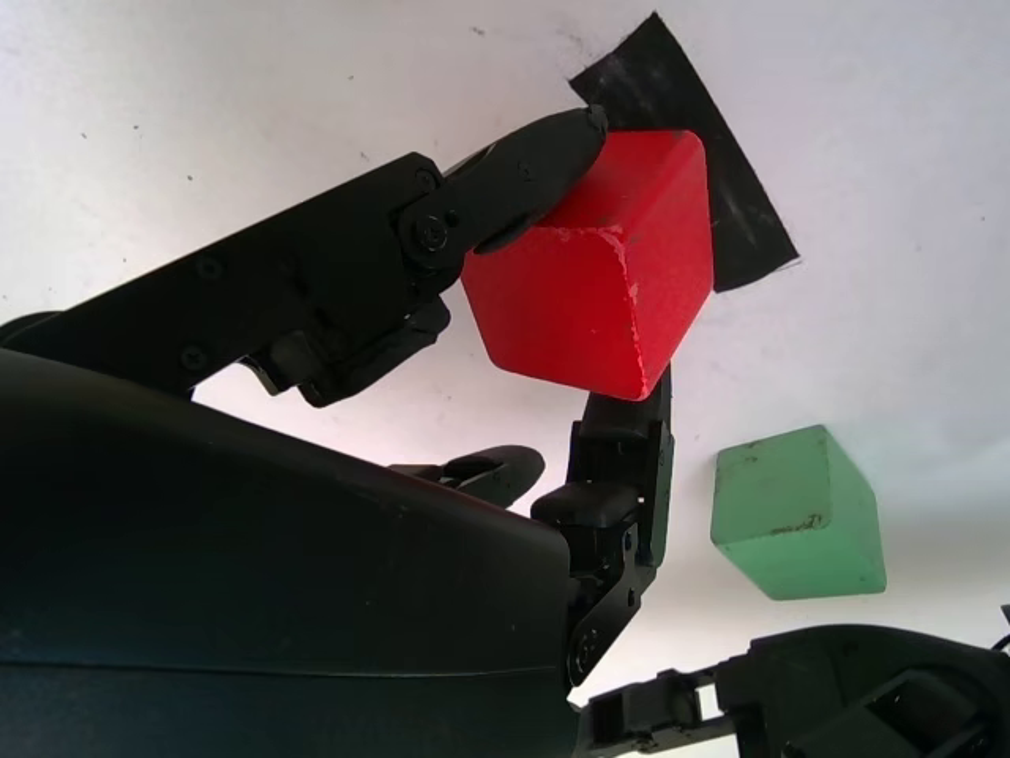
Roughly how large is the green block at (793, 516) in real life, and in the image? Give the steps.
Actual size ≈ 7.1 cm
Edge pixels: (782, 434), (804, 597)
Size in pixels = √((804 - 782)² + (597 - 434)²) = 164 px
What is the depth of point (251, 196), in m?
0.237
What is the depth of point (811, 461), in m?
0.244
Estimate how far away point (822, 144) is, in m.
0.169
